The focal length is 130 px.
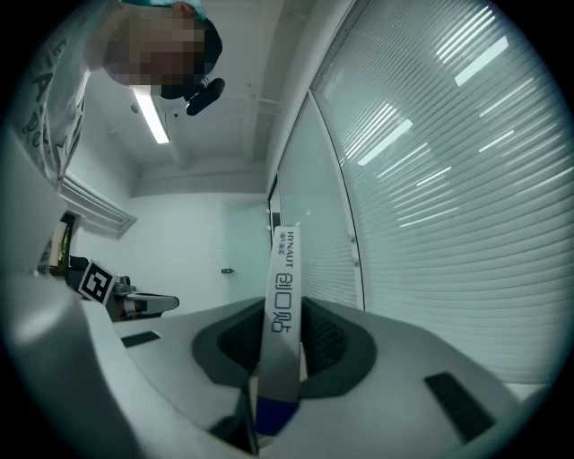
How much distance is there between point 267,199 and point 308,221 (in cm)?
189.7

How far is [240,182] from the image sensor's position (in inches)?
102.86

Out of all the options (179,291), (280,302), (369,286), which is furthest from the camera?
(179,291)

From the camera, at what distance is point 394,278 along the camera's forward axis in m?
0.362

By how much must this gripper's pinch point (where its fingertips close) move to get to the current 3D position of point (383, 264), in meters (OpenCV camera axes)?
(0.331, 0.067, 0.299)

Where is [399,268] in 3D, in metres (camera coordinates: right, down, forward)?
(0.344, 0.123, 0.346)

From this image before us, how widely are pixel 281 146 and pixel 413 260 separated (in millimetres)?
1817

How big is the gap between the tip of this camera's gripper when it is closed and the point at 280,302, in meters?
0.015

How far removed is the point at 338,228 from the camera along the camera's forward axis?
64.5cm

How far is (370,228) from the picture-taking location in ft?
1.510

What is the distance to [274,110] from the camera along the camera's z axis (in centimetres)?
174.0

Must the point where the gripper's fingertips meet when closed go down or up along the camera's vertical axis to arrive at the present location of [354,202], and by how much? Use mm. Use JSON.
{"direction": "up", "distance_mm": 170}

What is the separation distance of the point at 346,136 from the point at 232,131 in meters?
2.529

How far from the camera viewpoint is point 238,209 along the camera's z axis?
244.1cm

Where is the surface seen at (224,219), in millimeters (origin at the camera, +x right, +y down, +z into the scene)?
(-1197, -190, 2311)

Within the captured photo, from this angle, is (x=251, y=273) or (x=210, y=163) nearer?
(x=251, y=273)

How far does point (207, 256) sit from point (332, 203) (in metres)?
2.201

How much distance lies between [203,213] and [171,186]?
994 mm

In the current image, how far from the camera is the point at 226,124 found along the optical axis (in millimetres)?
1937

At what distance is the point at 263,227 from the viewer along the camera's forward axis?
8.255ft

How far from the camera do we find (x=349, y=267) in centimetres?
57.1

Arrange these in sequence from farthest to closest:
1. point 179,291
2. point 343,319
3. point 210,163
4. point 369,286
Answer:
point 210,163 > point 179,291 > point 369,286 > point 343,319

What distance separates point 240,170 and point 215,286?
2344 mm

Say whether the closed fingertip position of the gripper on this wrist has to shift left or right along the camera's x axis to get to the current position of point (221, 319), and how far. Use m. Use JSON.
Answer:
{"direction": "left", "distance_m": 0.032}

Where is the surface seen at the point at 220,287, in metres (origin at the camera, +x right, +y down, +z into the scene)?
(-1.162, 0.961, 1.989)

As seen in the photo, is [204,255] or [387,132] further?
[204,255]
